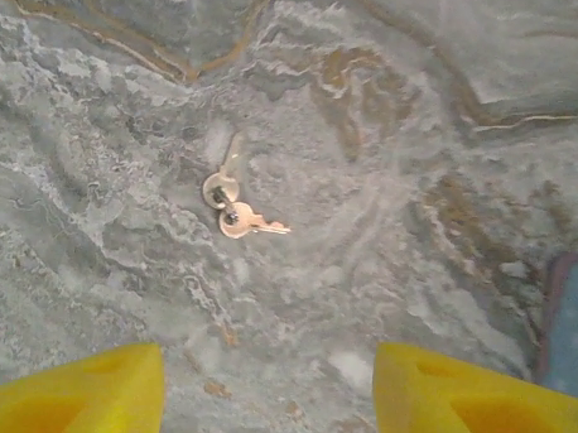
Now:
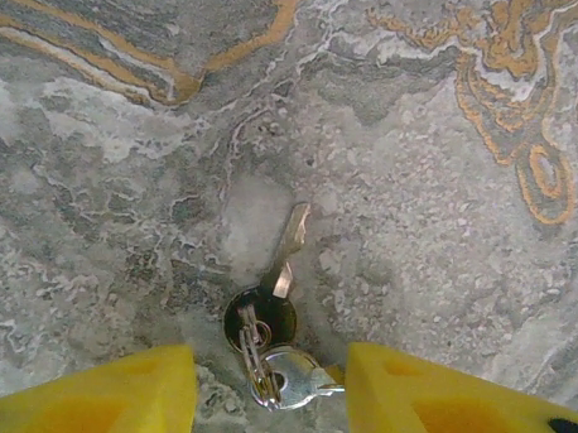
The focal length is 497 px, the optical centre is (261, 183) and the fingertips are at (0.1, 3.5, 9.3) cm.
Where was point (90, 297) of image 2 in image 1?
[139, 172]
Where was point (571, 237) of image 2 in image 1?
[361, 163]
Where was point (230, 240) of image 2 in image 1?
[208, 149]
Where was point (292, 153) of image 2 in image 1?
[238, 110]
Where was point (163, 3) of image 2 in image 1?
[183, 36]
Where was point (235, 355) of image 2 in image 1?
[209, 208]
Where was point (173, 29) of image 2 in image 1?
[187, 49]
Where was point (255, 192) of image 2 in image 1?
[221, 127]
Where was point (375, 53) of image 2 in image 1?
[275, 70]
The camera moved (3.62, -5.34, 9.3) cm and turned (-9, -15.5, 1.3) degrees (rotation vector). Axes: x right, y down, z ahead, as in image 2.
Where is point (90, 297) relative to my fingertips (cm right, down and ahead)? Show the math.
Match in image 1: (139, 172)
Lens distortion: small
Corrected for the turn = (139, 172) rotated by (9, 15.5, -1.3) degrees = (274, 95)
Parallax in y = 95 - 297 = -202 px
Pixels from centre = 95 - 183 = -88 px
Depth = (focal length * move down - pixels from centre * move ahead) / parallax = (497 * (-5.34) - (-88) * 9.3) / (-202) = (-2653.98 - (-818.4)) / (-202) = -1835.58 / (-202) = 9.1 cm
Right of the camera = (x - centre x) * depth / focal length = (90 - 261) * 9.1 / 497 = -3.1 cm
Down from the camera = (y - centre y) * depth / focal length = (297 - 183) * 9.1 / 497 = 2.1 cm
Offset = (right, down, depth) - fingertips = (-3.1, 2.1, 9.1) - (0.1, 3.5, 9.3) = (-3.2, -1.4, -0.2) cm
Between the fingers? maybe
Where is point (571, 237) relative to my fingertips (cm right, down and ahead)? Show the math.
Match in image 1: (361, 163)
Lens distortion: small
Corrected for the turn = (361, 163) rotated by (9, 15.5, -1.3) degrees = (515, 73)
Parallax in y = 73 - 237 = -164 px
Pixels from centre = 73 - 183 = -110 px
Depth = (focal length * move down - pixels from centre * move ahead) / parallax = (497 * (-5.34) - (-110) * 9.3) / (-164) = (-2653.98 - (-1023)) / (-164) = -1630.98 / (-164) = 9.9 cm
Right of the camera = (x - centre x) * depth / focal length = (571 - 261) * 9.9 / 497 = 6.2 cm
Down from the camera = (y - centre y) * depth / focal length = (237 - 183) * 9.9 / 497 = 1.1 cm
Offset = (right, down, depth) - fingertips = (6.2, 1.1, 9.9) - (0.1, 3.5, 9.3) = (6.1, -2.4, 0.6) cm
Between the fingers? no
